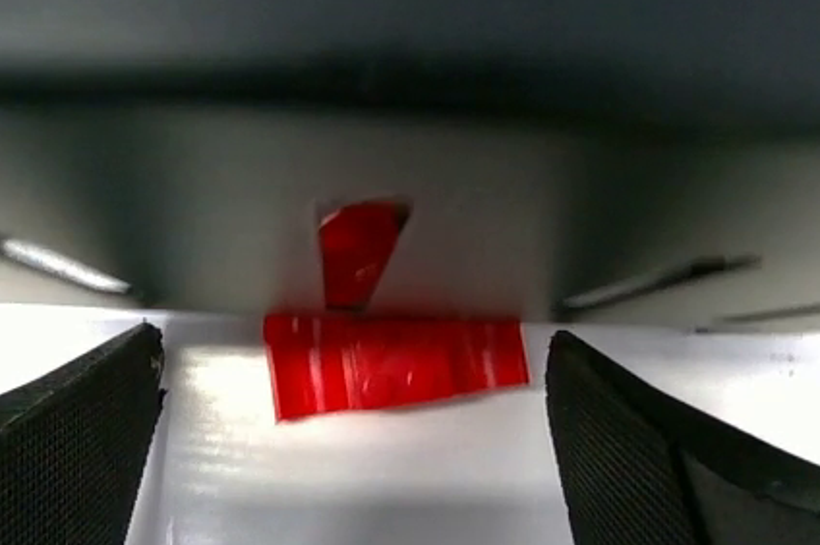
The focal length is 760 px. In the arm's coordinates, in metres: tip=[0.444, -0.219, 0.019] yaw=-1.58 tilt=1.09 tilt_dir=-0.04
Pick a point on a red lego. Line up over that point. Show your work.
Red lego: pixel (393, 360)
Spot straight below the gripper: (350, 342)
Offset right in the image ≈ 0.008 m
Offset up in the image ≈ -0.004 m
Image right, in the arm's axes = (cos(yaw), sin(yaw)) = (cos(-1.58), sin(-1.58)) = (-0.009, -1.000)
Image up, in the arm's axes = (-sin(yaw), cos(yaw)) = (1.000, -0.009)
Move = offset right * image right + offset up * image up = 0.008 * (-0.009, -1.000) + (-0.004) * (1.000, -0.009) = (-0.004, -0.008) m
New position = tip + move = (0.444, -0.219) + (-0.004, -0.008) = (0.440, -0.227) m
Length of the move = sqrt((-0.004)^2 + (-0.008)^2) = 0.009 m
Lined up before moving (within 0.02 m)? 0.009 < 0.02, so yes
